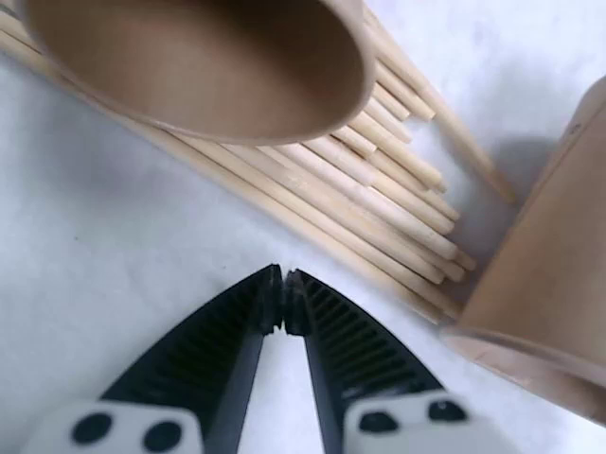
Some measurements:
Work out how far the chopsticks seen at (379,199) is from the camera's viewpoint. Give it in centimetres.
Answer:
about 14.2 centimetres
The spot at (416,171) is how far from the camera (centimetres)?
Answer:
about 14.3 centimetres
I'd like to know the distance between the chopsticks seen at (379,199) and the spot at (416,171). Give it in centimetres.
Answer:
about 1.5 centimetres
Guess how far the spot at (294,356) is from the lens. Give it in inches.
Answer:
about 5.5 inches
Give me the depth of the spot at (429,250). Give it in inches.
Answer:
about 5.6 inches
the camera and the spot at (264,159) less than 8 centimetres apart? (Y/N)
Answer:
N
